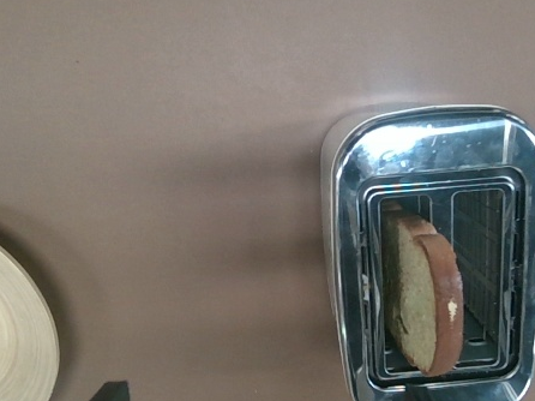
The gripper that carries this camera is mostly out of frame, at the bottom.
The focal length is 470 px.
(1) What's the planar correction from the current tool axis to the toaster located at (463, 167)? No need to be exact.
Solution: It's 12 cm right and 8 cm up.
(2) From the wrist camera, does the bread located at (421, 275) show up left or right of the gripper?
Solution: Going by the photo, right.
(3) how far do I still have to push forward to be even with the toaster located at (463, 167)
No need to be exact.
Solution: 16 cm from the fingertips.
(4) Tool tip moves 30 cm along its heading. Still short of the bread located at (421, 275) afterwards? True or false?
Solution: false
